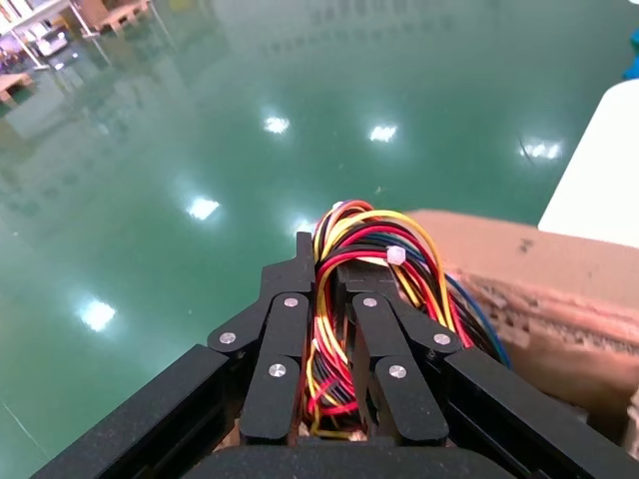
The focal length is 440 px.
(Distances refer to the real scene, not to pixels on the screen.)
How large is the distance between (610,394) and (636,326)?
39mm

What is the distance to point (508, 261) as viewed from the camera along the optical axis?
0.780ft

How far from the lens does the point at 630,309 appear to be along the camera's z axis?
0.615ft

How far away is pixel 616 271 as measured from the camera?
22.5cm

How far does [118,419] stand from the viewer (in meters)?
0.079

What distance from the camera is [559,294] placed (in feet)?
0.663

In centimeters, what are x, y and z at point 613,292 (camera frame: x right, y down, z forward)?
(13.4, 2.4, 20.3)

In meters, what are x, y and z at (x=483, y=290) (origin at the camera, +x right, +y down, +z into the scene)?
(0.082, 0.026, 0.221)

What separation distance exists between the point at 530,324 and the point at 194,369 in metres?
0.173

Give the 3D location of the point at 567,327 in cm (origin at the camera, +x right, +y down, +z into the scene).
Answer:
(11.2, 4.0, 20.0)

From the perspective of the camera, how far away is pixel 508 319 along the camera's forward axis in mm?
216

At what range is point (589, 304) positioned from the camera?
195 millimetres

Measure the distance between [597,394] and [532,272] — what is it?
62mm

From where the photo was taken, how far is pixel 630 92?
0.622 m

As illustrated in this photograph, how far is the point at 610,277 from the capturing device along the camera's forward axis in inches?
8.60
